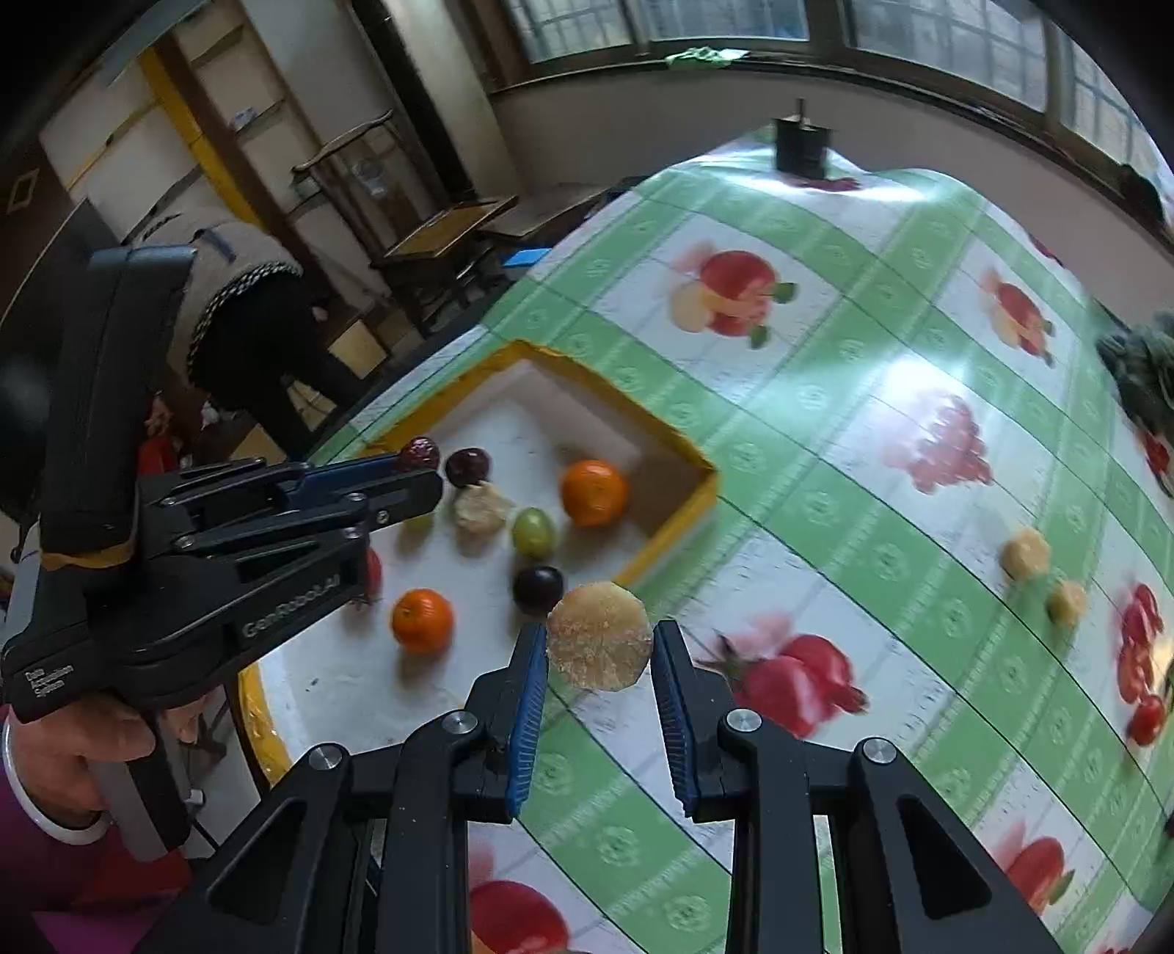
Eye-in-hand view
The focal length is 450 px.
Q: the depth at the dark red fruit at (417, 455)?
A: 18.4 centimetres
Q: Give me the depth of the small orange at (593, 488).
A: 23.0 centimetres
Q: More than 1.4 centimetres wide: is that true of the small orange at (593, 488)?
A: yes
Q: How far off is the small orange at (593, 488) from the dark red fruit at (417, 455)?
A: 8.9 centimetres
